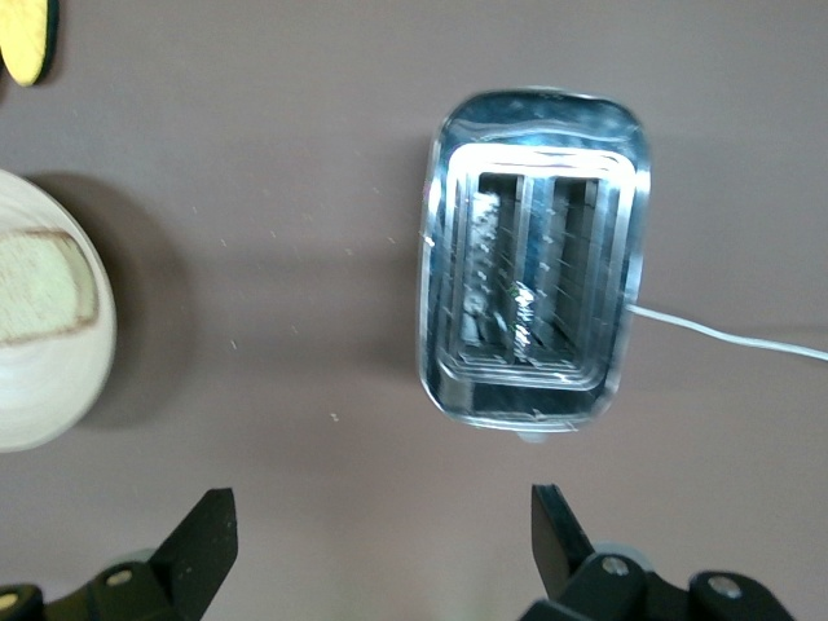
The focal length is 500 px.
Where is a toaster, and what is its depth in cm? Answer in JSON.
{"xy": [532, 312], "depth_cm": 36.5}
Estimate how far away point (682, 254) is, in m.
0.525
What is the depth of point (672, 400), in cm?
56.0
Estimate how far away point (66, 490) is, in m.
0.634
